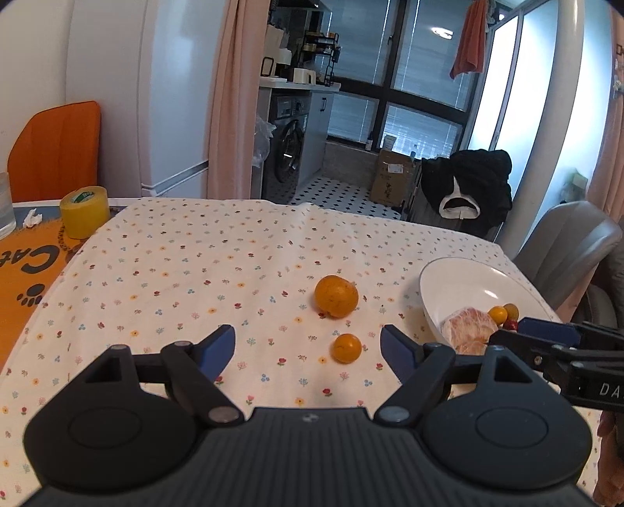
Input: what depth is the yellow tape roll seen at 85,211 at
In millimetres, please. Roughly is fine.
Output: 313
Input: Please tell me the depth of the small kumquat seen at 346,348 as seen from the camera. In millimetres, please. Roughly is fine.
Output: 240
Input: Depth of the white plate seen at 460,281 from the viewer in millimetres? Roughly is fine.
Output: 344
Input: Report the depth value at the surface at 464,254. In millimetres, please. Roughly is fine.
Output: 457
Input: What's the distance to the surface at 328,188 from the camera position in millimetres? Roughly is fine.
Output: 2600
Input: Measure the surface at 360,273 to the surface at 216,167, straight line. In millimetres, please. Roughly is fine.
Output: 961
